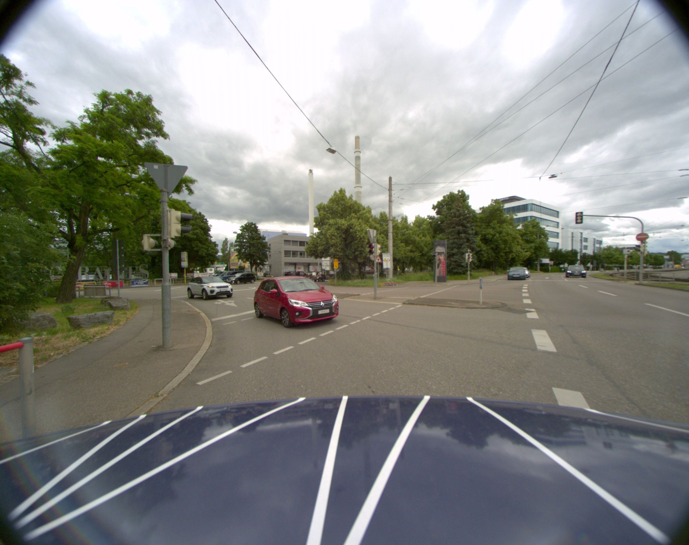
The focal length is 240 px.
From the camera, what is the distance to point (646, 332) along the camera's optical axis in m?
5.22

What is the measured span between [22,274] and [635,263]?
105 ft

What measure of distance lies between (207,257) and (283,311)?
44.5 metres

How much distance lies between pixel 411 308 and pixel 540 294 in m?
7.62

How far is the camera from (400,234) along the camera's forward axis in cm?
5589

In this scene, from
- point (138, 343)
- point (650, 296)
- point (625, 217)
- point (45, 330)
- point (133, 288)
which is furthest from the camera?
point (133, 288)

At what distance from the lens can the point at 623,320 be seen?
20.5 feet

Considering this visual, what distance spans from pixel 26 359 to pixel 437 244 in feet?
94.9

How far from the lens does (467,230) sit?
107 feet

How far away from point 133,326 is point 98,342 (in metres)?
2.06

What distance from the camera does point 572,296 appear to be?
11505mm

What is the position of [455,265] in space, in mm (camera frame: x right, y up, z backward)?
(14915, 1279, -33035)

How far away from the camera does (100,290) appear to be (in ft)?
65.1

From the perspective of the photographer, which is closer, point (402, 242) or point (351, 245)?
point (351, 245)

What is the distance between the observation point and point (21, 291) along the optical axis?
4724 millimetres

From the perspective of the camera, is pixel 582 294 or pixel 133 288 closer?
pixel 582 294

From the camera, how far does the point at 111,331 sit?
7230 millimetres

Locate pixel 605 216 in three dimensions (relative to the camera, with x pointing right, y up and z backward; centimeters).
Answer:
(2115, 479, -1973)

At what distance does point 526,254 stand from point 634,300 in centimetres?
5383

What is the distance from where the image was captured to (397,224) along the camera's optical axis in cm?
5187

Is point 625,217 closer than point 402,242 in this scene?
Yes

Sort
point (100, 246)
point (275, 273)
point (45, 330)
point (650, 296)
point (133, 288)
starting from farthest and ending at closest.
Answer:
point (275, 273) > point (100, 246) > point (133, 288) > point (650, 296) > point (45, 330)

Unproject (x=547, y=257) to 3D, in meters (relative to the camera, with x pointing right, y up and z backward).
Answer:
(66.70, 5.64, -79.81)
